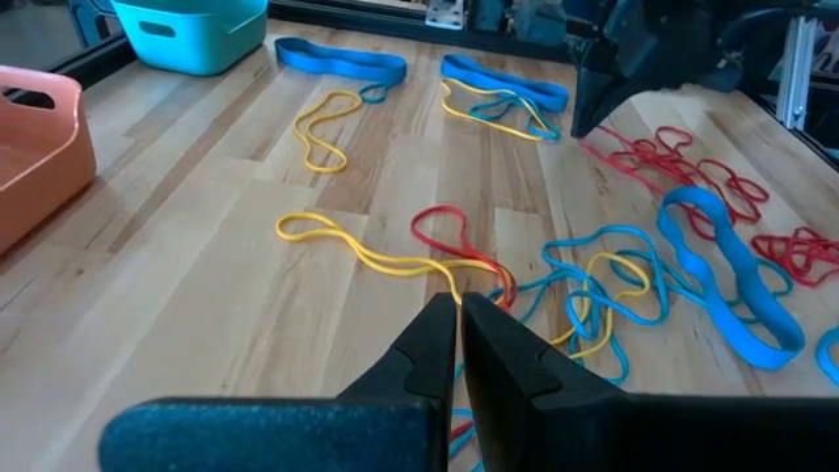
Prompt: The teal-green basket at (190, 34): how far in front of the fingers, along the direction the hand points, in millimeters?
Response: Roughly 325 millimetres ahead of the tips.

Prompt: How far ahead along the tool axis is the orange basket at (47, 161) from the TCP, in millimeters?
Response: Something like 140 millimetres.

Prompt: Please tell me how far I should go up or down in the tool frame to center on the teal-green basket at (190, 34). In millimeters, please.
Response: You need 100 millimetres up.

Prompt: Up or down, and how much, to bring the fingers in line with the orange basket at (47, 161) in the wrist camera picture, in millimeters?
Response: Jog 16 millimetres up.

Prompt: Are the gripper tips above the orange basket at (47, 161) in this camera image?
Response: No.

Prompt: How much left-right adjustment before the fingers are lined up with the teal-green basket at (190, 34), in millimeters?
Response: 222 millimetres to the left, more or less.

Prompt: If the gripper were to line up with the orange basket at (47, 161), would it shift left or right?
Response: It's left for the orange basket at (47, 161).

